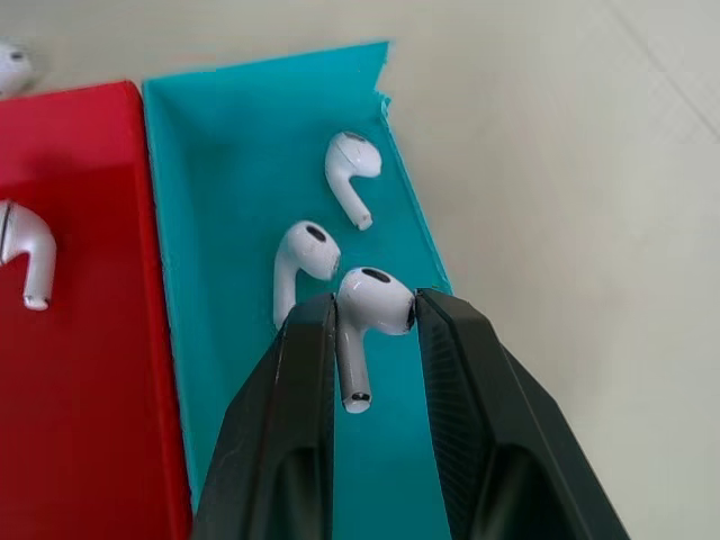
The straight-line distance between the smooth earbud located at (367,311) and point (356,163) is 90 millimetres.
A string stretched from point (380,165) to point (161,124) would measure 83 millimetres.
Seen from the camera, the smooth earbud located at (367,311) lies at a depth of 96 millimetres.
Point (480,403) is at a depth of 61 millimetres.
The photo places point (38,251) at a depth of 161 millimetres.
